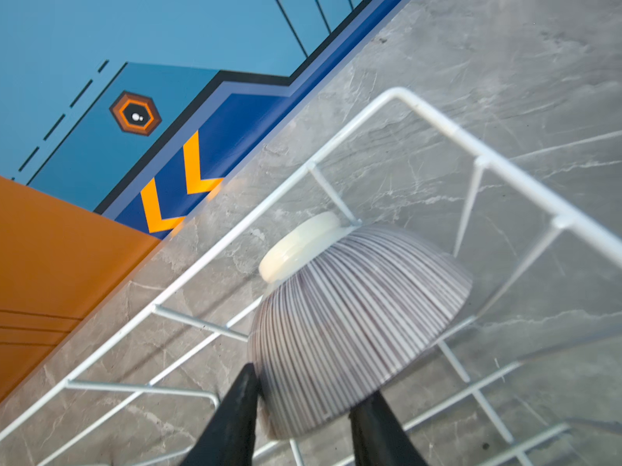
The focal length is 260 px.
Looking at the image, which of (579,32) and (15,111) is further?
(15,111)

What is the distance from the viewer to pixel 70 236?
1.090 feet

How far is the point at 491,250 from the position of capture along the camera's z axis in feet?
0.579

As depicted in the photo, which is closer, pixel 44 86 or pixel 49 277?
pixel 44 86

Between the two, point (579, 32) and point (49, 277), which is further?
point (49, 277)

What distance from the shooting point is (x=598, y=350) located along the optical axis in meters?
0.141

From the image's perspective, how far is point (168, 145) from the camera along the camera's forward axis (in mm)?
314

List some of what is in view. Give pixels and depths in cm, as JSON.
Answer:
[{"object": "blurred ribbed bowl", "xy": [358, 315], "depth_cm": 8.0}]

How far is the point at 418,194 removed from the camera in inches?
8.39

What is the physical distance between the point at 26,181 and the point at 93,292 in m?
0.205

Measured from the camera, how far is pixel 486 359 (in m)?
0.160

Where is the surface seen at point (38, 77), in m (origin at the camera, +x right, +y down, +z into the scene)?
(-0.245, -0.131, 0.223)

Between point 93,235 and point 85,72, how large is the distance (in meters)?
0.200

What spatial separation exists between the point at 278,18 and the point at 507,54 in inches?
8.82

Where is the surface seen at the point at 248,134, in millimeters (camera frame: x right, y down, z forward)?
(-86, -128, 353)

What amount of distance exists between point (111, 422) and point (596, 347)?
16.63 inches

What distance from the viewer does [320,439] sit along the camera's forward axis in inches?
7.35

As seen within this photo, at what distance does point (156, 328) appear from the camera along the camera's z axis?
0.307 meters
